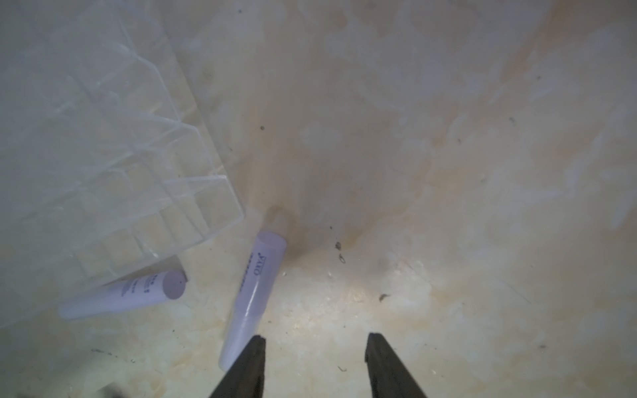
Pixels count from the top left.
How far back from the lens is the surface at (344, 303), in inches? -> Approx. 4.9 in
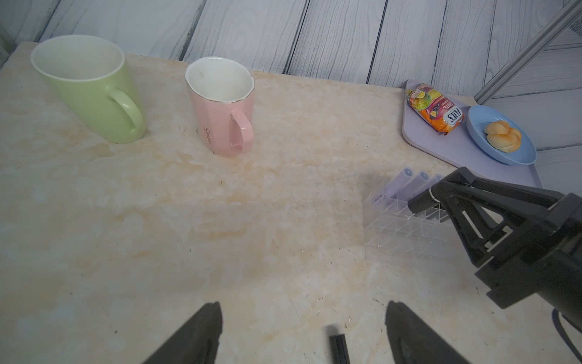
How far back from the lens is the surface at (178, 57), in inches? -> Approx. 15.5 in
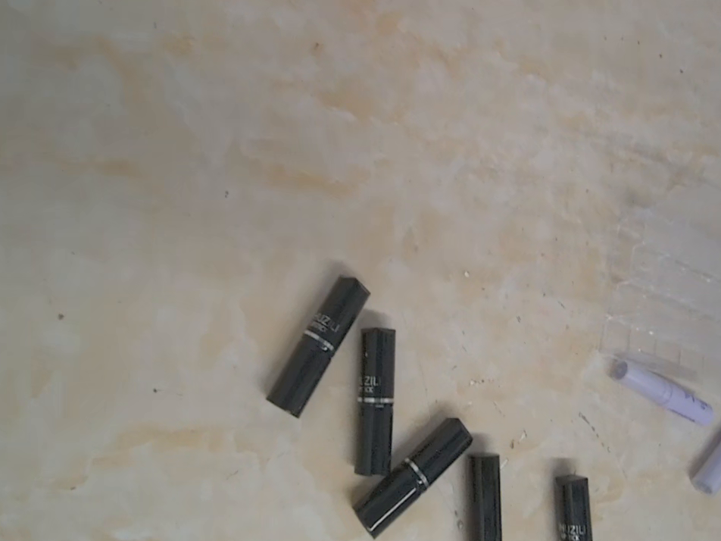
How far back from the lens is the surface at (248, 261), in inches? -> Approx. 11.2 in
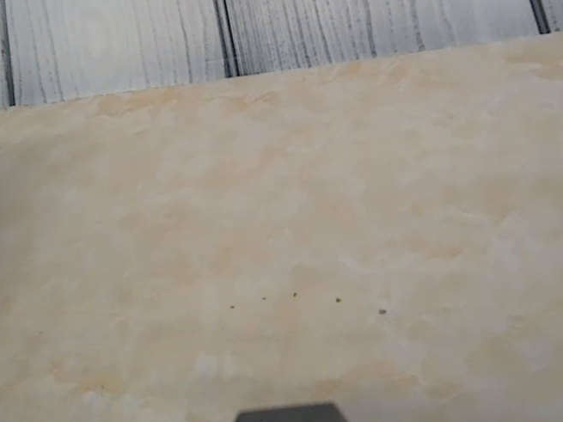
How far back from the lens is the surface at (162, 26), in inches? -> Approx. 17.3 in
